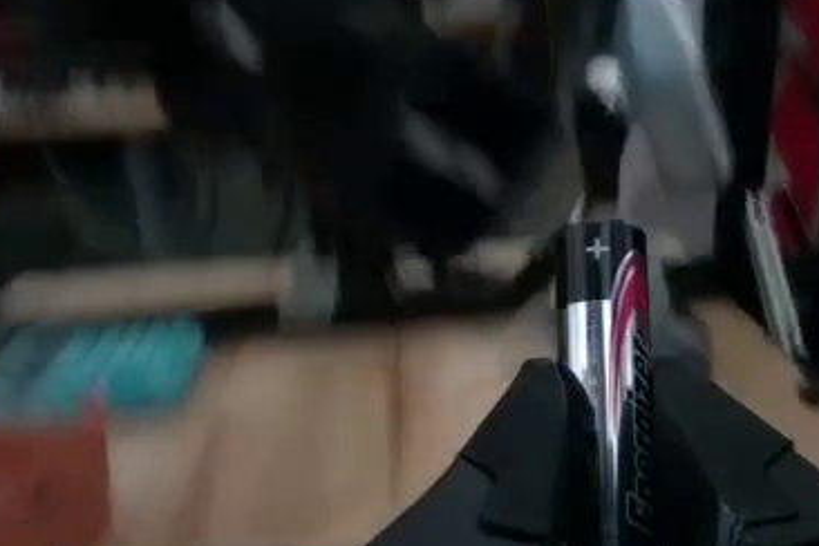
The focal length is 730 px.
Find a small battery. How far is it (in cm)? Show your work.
Pixel: (605, 323)
Endpoints: (573, 396), (651, 392)
Size in pixels = √((651 - 573)² + (396 - 392)²) = 78 px
Physical size ≈ 1.0 cm
Depth = focal length · physical size / size in pixels = 730 · 1.0 / 78 = 9.4 cm
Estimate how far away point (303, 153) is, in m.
0.20
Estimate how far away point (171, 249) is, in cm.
277.7
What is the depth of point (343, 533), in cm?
44.5
